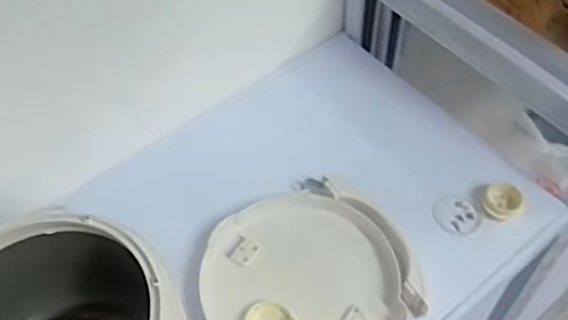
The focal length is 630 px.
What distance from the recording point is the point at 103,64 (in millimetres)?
798

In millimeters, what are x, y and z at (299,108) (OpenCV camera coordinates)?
(20, -68, 825)

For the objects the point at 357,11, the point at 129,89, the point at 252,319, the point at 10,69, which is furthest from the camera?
the point at 357,11

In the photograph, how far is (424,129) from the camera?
0.782 meters

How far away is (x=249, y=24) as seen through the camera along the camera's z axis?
859 mm

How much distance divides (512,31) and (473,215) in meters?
0.259

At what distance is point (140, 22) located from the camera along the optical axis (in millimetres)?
814

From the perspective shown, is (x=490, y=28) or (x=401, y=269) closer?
(x=401, y=269)

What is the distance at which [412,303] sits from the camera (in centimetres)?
65.0

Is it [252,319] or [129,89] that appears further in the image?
[129,89]

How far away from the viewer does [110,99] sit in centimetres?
80.6

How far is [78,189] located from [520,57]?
0.573 m

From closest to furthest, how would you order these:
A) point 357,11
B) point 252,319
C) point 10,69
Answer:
point 252,319, point 10,69, point 357,11

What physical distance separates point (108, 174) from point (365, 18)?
0.433 meters

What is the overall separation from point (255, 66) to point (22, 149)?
32.1cm

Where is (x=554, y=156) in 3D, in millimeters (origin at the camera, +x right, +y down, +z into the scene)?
(635, -8, 1460)

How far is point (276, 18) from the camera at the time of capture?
33.89 inches

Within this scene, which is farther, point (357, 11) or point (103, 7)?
point (357, 11)

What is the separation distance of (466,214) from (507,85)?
0.170 m

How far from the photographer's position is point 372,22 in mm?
937

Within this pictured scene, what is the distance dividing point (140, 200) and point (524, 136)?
1.042 metres

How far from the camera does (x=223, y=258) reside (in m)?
0.695

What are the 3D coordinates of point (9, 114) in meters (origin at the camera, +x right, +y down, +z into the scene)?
(-0.323, -0.054, 0.742)
